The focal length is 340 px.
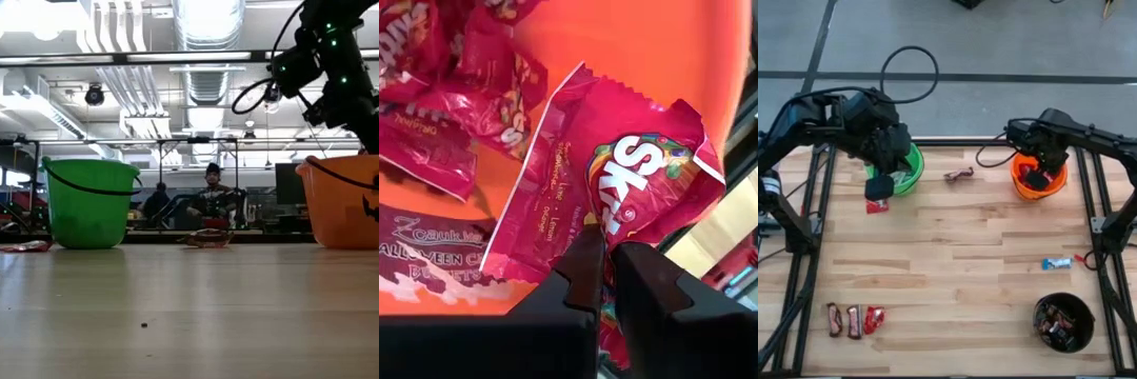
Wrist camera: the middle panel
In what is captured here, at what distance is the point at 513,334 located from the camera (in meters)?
0.04

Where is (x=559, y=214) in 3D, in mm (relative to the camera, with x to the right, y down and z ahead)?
(-3, 8, 114)

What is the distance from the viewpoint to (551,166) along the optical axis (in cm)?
11.8

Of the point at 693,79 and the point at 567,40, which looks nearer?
the point at 693,79

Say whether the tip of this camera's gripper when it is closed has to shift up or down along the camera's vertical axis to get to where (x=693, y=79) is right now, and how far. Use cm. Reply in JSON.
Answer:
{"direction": "up", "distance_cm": 5.8}

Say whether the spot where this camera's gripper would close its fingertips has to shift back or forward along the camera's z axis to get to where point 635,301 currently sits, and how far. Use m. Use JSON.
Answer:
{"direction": "back", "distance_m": 0.029}

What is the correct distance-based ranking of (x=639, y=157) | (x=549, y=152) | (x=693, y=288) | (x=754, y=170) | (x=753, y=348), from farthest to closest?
(x=754, y=170)
(x=549, y=152)
(x=639, y=157)
(x=693, y=288)
(x=753, y=348)

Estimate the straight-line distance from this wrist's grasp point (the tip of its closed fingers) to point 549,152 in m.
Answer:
0.04

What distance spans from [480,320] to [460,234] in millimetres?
125

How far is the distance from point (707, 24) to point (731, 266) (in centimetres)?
136.6

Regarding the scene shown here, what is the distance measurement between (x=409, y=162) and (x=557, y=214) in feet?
0.27

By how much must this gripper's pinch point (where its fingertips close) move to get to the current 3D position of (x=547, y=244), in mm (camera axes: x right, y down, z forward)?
(-22, 1, 7)

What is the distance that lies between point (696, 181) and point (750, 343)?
65 millimetres

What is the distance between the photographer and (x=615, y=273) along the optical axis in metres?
0.10

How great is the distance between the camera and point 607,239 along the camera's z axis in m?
0.10

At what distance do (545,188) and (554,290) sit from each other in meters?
0.06

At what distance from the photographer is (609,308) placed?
0.10 metres

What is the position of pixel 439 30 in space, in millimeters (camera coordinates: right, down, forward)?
(-58, -72, 156)

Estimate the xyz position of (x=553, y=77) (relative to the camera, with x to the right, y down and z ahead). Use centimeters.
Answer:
(-0.8, -6.0, 18.3)

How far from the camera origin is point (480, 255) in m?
0.15

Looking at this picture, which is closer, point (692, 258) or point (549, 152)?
point (549, 152)

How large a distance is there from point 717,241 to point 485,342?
0.40 meters

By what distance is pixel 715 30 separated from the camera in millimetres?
108

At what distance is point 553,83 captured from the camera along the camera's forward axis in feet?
0.60

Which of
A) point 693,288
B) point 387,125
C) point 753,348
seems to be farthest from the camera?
point 387,125

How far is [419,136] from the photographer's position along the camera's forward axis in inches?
6.44

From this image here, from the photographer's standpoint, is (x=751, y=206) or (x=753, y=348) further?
(x=751, y=206)
